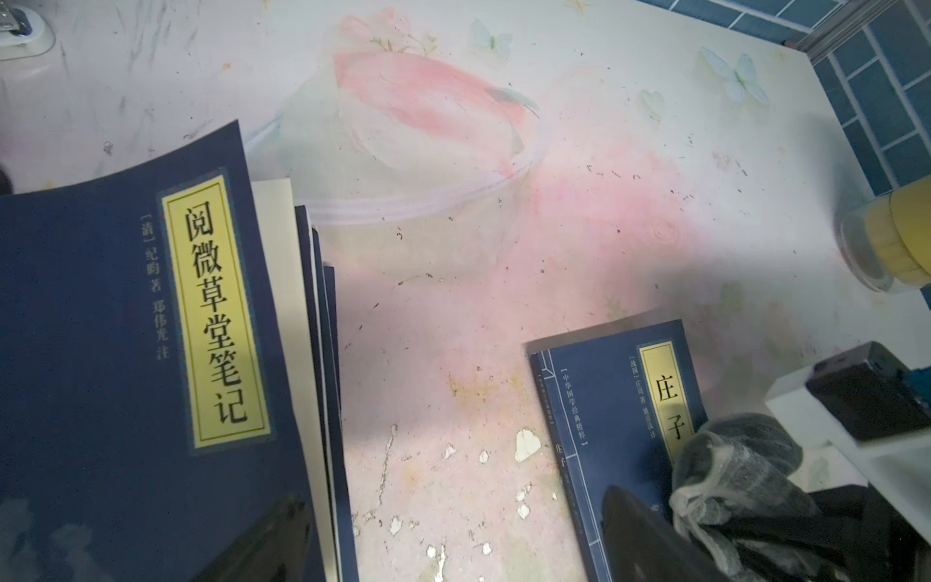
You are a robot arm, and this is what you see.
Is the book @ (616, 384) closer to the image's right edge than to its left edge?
yes

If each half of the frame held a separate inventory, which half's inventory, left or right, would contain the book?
right

